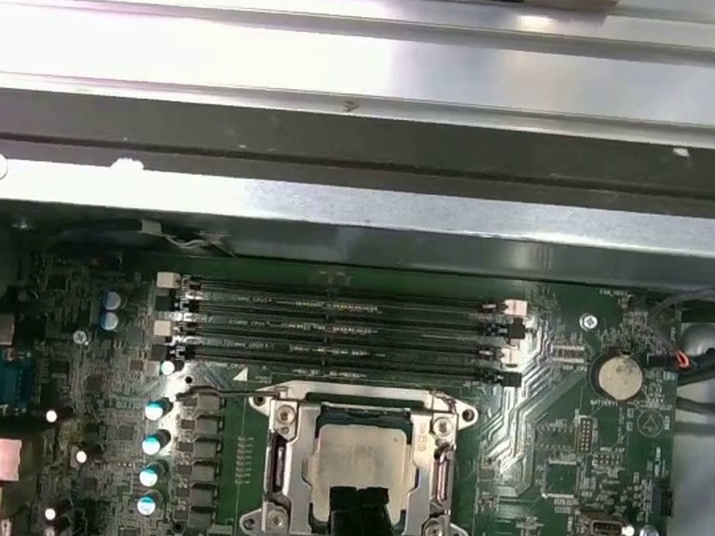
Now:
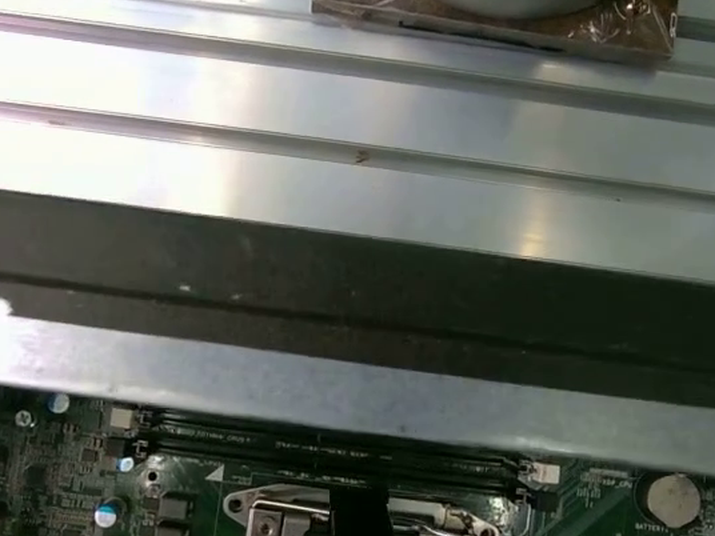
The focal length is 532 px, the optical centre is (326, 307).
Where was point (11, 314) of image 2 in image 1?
[143, 168]
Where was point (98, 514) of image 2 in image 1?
[147, 409]
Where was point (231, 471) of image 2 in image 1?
[254, 372]
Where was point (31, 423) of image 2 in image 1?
[86, 341]
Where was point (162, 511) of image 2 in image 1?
[199, 407]
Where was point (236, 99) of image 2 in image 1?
[238, 60]
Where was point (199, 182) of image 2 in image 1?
hidden
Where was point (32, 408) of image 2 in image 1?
[87, 329]
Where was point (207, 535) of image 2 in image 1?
[237, 425]
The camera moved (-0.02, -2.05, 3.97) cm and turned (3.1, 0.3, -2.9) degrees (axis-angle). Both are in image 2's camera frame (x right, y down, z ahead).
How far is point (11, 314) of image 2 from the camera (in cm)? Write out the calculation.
Match in image 1: (143, 168)
Lens distortion: small
Without the rotation = (143, 168) rotated by (-3.1, -0.3, 2.9) degrees = (149, 189)
Parallax in x = 149 - 11 = 138 px
Pixels from centre = 149 - 326 = -177 px
Depth = (focal length × move right - pixels from centre × move ahead) / parallax = (532 × (-0.02) - (-177) × 3.97) / 138 = (-10.64 - (-702.69)) / 138 = 692.05 / 138 = 5.0 cm
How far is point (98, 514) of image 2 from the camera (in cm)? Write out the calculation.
Match in image 1: (147, 409)
Lens distortion: small
Without the rotation = (147, 409) rotated by (-3.1, -0.3, 2.9) degrees = (136, 430)
Parallax in y = 430 - 514 = -84 px
Pixels from centre = 430 - 307 = 123 px
Depth = (focal length × move down - pixels from centre × move ahead) / parallax = (532 × (-2.05) - 123 × 3.97) / (-84) = (-1090.6 - 488.31) / (-84) = -1578.91 / (-84) = 18.8 cm
